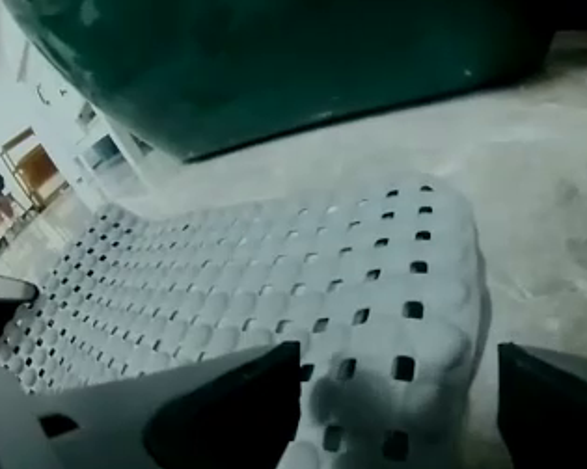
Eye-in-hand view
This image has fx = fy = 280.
point (265, 90) camera depth - 36.6cm
farther object (point (205, 58) | point (328, 43)) - point (205, 58)
point (459, 26) depth value - 22.4cm
spatial distance point (265, 90) to point (459, 26) - 25.8cm
which nearer point (174, 114) or point (362, 15) - point (362, 15)
point (284, 21) depth (from camera) - 27.4cm
